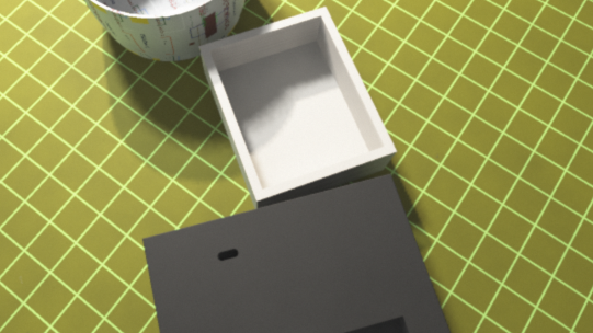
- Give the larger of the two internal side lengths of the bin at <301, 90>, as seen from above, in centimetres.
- 8.8cm
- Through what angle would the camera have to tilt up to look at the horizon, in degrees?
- 71°
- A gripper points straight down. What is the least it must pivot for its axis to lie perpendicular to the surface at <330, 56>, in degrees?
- 89°
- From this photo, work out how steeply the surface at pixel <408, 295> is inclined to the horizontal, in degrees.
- 0°
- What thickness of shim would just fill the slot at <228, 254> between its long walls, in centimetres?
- 0.4cm
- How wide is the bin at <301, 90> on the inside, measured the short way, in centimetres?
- 6.9cm
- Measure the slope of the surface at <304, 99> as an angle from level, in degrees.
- 0°
